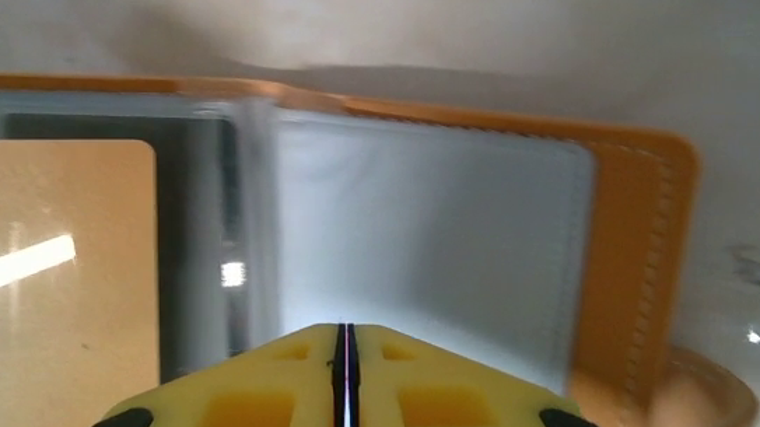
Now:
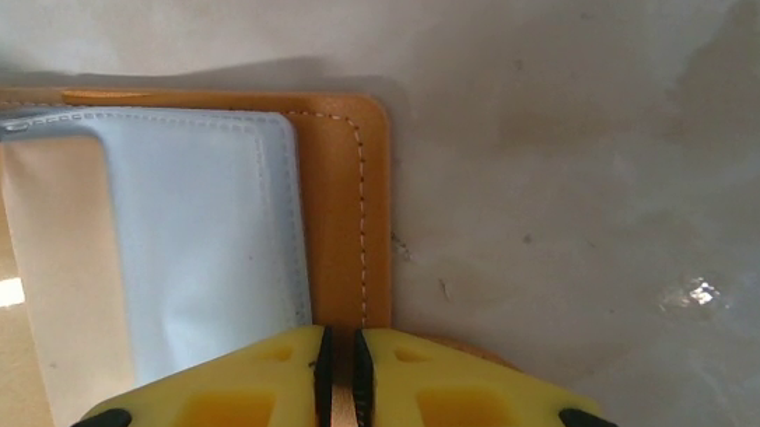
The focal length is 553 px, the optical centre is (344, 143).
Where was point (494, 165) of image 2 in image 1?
out of view
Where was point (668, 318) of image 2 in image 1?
out of view
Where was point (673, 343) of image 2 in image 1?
out of view
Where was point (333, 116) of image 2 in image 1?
moved
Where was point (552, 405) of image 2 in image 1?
on the gripper
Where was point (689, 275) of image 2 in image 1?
out of view
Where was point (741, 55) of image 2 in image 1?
out of view
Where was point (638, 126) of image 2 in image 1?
out of view
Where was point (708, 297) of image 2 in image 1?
out of view
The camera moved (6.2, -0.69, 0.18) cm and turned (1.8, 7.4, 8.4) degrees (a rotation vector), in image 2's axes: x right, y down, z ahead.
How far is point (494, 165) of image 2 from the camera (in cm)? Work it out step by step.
Match in image 1: out of view, so can't triangulate
Depth by eye ≈ 8.2 cm
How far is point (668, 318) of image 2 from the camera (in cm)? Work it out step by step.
Match in image 1: out of view, so can't triangulate
Depth by eye ≈ 8.1 cm
